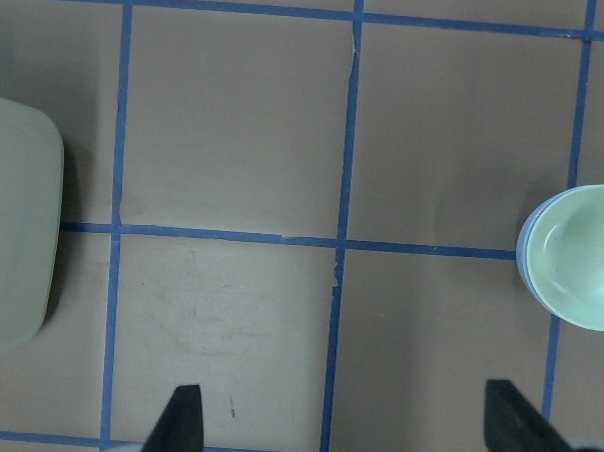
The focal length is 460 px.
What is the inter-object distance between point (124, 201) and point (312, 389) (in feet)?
0.94

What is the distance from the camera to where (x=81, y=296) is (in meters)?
0.50

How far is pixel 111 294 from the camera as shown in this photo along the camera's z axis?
1.643 ft

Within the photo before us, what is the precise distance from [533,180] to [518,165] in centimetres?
2.3

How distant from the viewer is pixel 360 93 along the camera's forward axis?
487 millimetres

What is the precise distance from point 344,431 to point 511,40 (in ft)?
1.50

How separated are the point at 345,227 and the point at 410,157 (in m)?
0.10

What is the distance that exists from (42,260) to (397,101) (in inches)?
15.52

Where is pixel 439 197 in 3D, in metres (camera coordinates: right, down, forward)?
(0.147, -0.031, 0.495)

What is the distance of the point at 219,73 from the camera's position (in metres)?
0.49

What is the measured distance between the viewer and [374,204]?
0.49 m

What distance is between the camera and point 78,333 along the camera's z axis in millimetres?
503

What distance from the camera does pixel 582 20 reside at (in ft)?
1.58

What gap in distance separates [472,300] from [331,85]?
0.28 m

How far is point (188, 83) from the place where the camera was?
1.596ft

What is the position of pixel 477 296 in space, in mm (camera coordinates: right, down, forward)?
(191, 77, 502)

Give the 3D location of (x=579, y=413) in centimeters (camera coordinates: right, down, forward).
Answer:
(30.9, 20.9, 51.1)

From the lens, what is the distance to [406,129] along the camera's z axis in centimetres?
48.9
